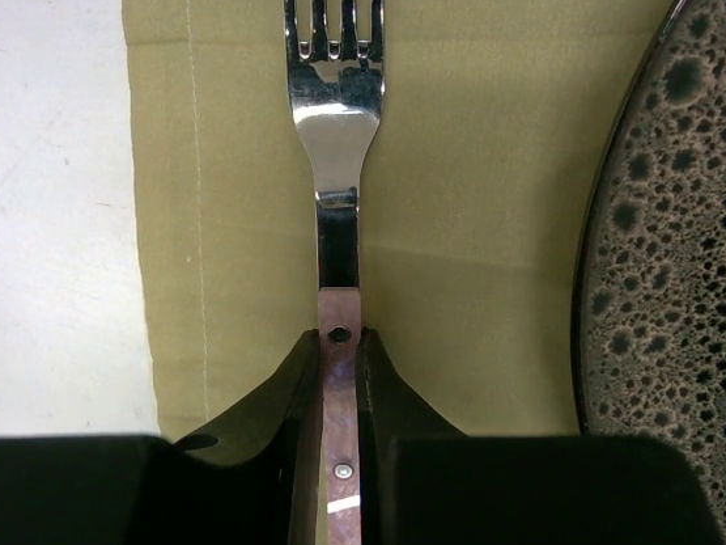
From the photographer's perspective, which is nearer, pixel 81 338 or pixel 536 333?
pixel 536 333

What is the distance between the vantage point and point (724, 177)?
0.095m

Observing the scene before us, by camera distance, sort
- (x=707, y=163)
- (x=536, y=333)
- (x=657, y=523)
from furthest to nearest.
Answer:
(x=536, y=333), (x=707, y=163), (x=657, y=523)

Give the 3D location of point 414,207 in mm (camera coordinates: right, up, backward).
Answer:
(13, 16, -132)

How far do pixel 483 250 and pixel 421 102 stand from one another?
3.9 cm

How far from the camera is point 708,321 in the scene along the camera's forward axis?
10.4 cm

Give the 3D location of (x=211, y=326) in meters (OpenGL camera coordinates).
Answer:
(-0.050, -0.018, -0.169)

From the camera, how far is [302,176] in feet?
0.463

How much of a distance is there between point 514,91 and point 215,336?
11.6 cm

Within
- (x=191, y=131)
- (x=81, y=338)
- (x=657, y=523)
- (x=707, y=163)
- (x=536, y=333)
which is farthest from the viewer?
(x=81, y=338)

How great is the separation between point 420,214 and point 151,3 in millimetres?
96

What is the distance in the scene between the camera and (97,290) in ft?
0.625

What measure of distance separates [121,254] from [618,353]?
0.158m

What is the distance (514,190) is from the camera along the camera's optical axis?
0.400 feet

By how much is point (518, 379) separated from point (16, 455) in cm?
12.0

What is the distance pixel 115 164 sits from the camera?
169mm

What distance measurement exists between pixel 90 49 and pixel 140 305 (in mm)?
85

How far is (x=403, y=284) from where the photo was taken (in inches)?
5.48

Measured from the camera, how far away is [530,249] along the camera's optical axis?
0.124m

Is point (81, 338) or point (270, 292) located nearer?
point (270, 292)

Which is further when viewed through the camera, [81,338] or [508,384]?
[81,338]

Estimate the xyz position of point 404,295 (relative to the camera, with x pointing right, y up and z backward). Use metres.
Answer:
(0.011, -0.006, -0.140)

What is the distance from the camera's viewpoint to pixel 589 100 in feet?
0.363
